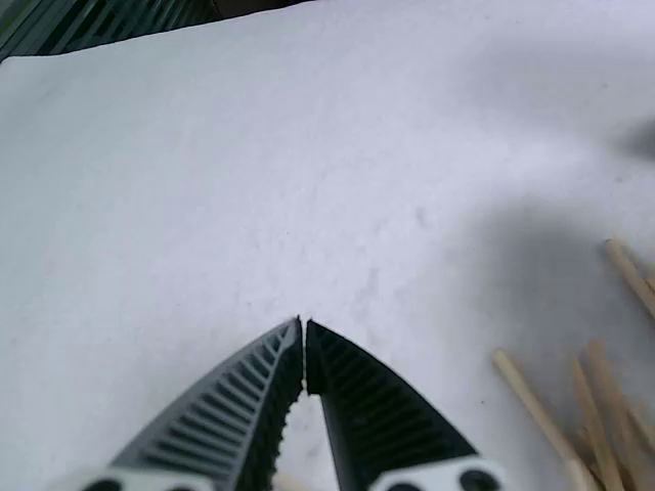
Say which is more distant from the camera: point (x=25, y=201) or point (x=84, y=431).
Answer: point (x=25, y=201)
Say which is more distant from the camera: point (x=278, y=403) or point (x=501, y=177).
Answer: point (x=501, y=177)
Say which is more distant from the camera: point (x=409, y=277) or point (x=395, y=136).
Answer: point (x=395, y=136)
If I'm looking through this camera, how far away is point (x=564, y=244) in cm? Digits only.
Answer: 21.3
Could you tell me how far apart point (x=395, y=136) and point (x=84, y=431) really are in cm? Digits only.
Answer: 22.6
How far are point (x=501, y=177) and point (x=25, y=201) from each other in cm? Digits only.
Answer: 31.5
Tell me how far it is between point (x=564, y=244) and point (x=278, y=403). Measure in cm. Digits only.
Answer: 16.6
